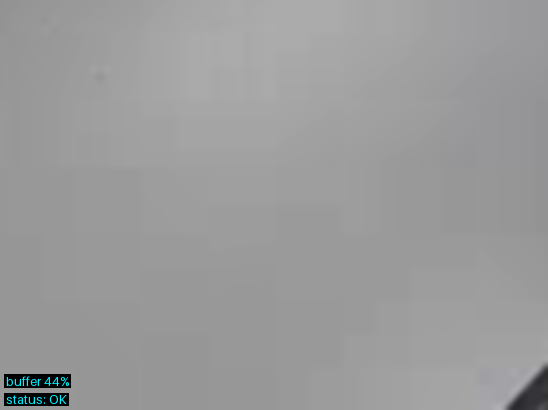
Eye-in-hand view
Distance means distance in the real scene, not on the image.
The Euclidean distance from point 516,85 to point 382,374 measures 0.13 m.
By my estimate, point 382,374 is 0.41 m from the camera.
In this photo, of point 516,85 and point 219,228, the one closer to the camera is point 219,228.
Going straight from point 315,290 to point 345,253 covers 0.02 m.
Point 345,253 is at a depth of 0.36 m.
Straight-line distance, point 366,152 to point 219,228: 0.07 m.
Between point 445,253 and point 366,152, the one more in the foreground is point 366,152.
